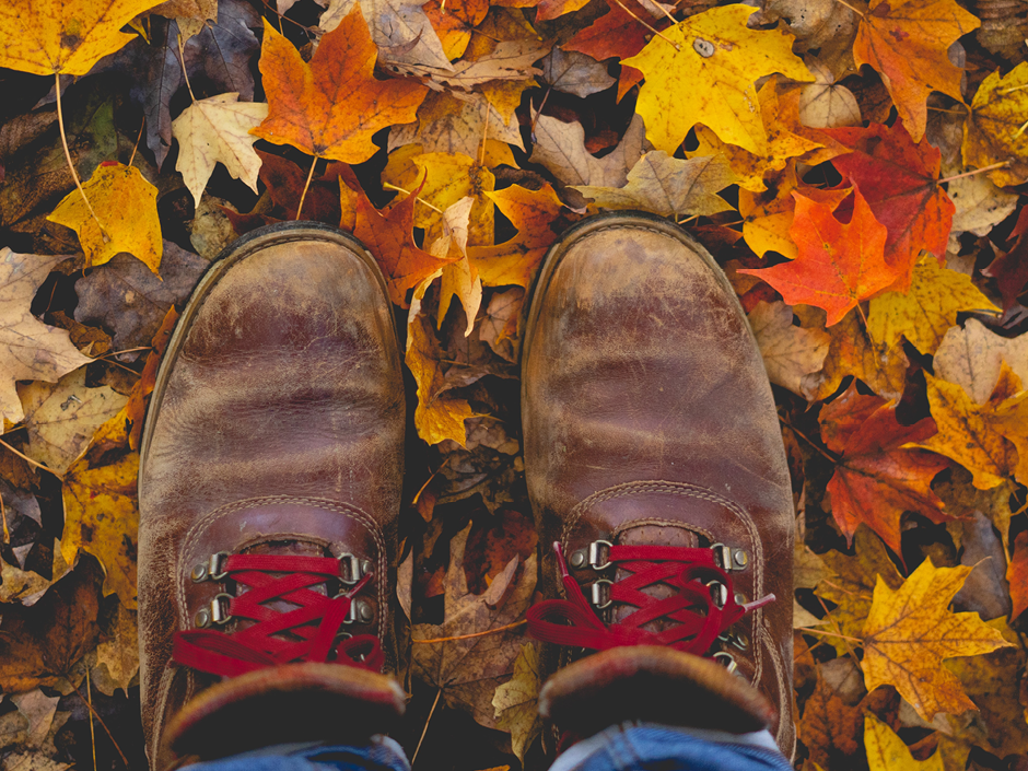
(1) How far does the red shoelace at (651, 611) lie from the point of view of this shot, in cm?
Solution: 41.6 centimetres
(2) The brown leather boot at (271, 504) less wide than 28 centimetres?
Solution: yes
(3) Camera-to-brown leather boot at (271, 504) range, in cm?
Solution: 44.9 centimetres
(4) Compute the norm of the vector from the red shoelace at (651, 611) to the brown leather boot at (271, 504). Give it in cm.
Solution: 17.2 centimetres
